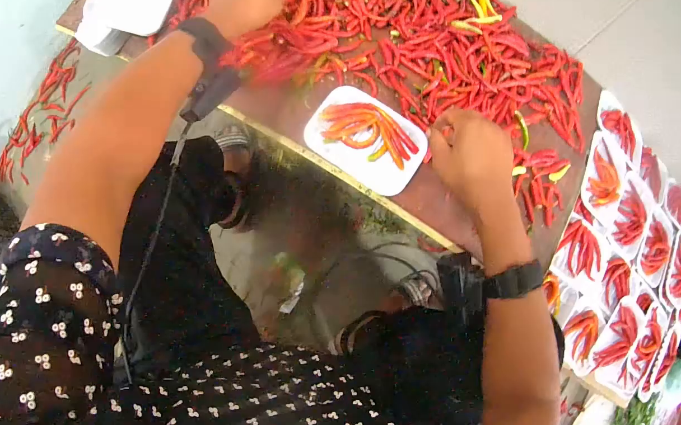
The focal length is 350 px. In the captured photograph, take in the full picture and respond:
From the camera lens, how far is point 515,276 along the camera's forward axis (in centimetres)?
27.2

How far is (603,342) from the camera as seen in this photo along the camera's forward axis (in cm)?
42.3

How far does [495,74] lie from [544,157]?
0.428 feet

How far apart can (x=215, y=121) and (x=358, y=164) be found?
0.43 meters

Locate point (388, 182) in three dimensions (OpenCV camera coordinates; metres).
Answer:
(0.058, -0.036, 0.410)

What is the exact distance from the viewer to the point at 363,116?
401 millimetres

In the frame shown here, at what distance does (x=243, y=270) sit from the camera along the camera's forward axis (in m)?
0.67

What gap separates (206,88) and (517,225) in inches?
12.37

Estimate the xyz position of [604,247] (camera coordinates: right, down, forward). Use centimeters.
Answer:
(41.8, 4.6, 42.0)

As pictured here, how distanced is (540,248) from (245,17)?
17.25 inches

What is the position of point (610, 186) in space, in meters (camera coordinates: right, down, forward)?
(0.442, -0.049, 0.429)

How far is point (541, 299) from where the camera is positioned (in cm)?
26.7

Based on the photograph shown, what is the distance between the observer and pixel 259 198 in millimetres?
680

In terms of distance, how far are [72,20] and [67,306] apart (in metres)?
0.66

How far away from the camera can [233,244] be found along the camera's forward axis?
2.197ft

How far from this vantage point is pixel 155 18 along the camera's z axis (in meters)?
0.41

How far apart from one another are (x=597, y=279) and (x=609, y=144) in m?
0.21

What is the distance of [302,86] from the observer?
0.42 meters
